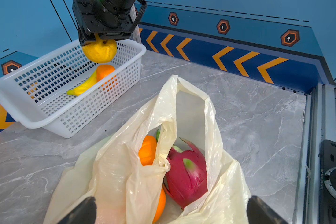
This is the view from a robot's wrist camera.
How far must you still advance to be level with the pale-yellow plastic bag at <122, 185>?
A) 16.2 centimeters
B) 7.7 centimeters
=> B)
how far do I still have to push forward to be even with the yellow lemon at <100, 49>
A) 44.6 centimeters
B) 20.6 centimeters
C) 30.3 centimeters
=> C)
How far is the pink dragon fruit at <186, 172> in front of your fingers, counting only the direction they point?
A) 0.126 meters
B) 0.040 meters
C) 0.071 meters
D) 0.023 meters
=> A)
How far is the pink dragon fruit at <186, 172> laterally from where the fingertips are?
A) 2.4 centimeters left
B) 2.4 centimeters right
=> B)
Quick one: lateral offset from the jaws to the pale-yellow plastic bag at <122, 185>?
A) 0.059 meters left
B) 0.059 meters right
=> A)
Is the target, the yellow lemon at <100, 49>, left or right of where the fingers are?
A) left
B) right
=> A)
